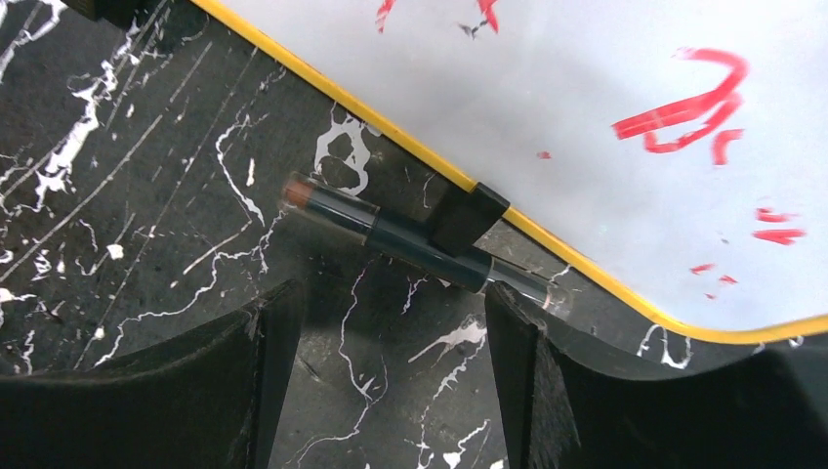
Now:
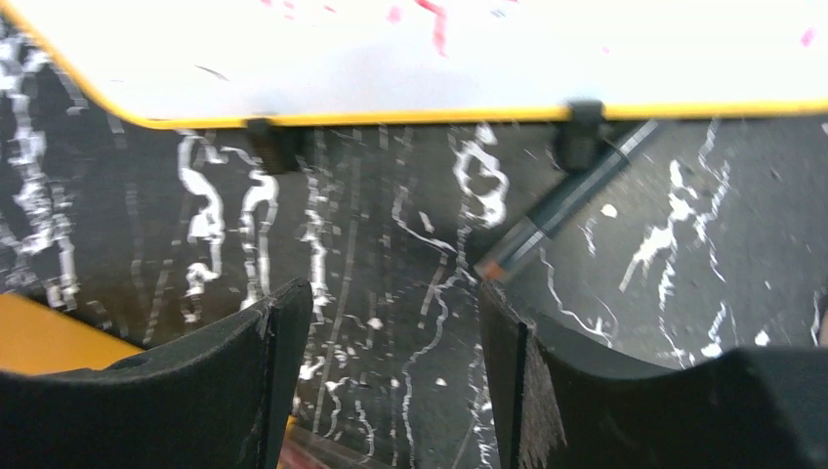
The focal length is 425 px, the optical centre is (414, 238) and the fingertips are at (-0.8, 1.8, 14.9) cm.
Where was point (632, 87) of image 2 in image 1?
[543, 210]
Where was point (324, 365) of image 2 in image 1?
[8, 265]
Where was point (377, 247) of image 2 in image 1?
[173, 165]
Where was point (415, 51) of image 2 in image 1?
out of view
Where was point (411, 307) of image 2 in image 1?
[175, 257]
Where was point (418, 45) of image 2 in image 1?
out of view
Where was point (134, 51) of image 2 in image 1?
out of view
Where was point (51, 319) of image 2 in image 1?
out of view
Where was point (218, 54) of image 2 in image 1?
out of view
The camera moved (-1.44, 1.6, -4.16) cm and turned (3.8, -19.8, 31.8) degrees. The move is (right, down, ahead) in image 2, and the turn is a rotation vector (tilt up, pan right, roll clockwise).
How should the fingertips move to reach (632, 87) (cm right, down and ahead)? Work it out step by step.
Same point in image 1: (543, 210)
Lens distortion: too large to triangulate
Depth by eye ≈ 16.0 cm
Right of the camera = (x − centre x) × depth ÷ focal length = (632 − 414) × 16.0 ÷ 425 = 8.2 cm
Down from the camera = (y − centre y) × depth ÷ focal length = (87 − 238) × 16.0 ÷ 425 = -5.7 cm
From the fingertips = (right, down, depth) − fingertips = (8.2, -5.7, 16.0) − (-0.8, 1.8, 14.9) = (9.0, -7.5, 1.1) cm
Between the fingers? no
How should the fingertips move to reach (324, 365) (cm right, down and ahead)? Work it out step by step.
Same point in image 1: (8, 265)
Lens distortion: small
Corrected for the turn = (8, 265) rotated by (-3.8, 19.8, -31.8) degrees = (279, 421)
Disparity in y = 421 − 365 = 56 px
Pixels from centre = 421 − 238 = 183 px
Depth = (focal length × move down − pixels from centre × move ahead) ÷ disparity = (425 × 1.6 − 183 × (-4.16)) ÷ 56 = (680 − (-761.28)) ÷ 56 = 1441.28 ÷ 56 = 25.7 cm
Right of the camera = (x − centre x) × depth ÷ focal length = (324 − 414) × 25.7 ÷ 425 = -5.4 cm
Down from the camera = (y − centre y) × depth ÷ focal length = (365 − 238) × 25.7 ÷ 425 = 7.7 cm
From the fingertips = (right, down, depth) − fingertips = (-5.4, 7.7, 25.7) − (-0.8, 1.8, 14.9) = (-4.6, 5.9, 10.8) cm
Between the fingers? no
